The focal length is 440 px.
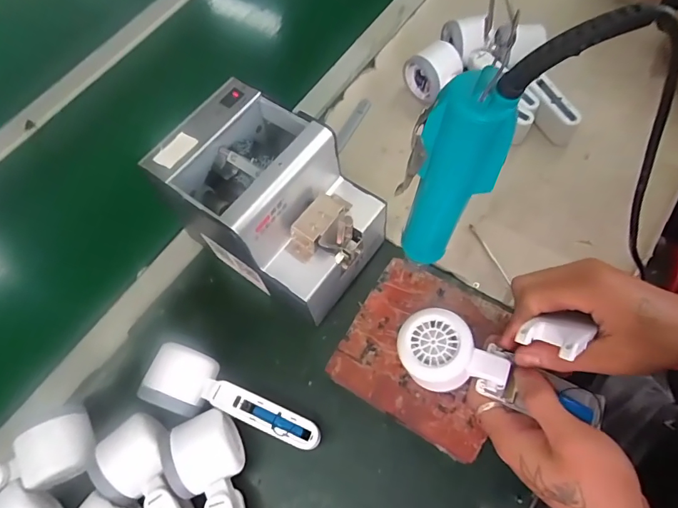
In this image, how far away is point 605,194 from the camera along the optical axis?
1.593ft

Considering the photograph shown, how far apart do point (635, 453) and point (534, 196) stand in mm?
303

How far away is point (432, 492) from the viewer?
0.38 meters

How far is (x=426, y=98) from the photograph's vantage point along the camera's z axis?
55.9 centimetres

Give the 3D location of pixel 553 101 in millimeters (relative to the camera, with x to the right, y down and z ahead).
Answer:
(244, -173, 503)

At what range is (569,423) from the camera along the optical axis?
0.966 ft

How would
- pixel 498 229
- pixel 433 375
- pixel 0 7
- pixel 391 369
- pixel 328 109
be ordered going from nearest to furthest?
pixel 433 375 → pixel 391 369 → pixel 498 229 → pixel 328 109 → pixel 0 7

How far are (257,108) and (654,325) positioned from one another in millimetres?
356

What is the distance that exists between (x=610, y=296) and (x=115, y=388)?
43.5cm

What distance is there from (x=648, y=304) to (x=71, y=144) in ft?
2.84

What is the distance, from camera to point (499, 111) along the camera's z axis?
204 mm

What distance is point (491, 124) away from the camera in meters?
0.21

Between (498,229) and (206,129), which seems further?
(498,229)

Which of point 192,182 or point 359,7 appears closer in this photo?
point 192,182

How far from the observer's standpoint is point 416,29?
62.6cm

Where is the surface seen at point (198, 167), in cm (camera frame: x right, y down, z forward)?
(-12.6, -7.8, 39.5)

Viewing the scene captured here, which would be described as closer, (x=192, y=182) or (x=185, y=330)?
(x=192, y=182)

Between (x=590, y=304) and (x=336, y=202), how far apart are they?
0.715 feet

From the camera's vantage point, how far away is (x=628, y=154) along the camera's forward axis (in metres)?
0.50

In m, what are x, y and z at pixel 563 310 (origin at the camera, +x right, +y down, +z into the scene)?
(0.164, 0.041, 0.323)

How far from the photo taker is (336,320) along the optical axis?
1.494 ft

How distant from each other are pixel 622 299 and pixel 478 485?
195 millimetres

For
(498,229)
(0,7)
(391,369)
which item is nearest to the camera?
(391,369)
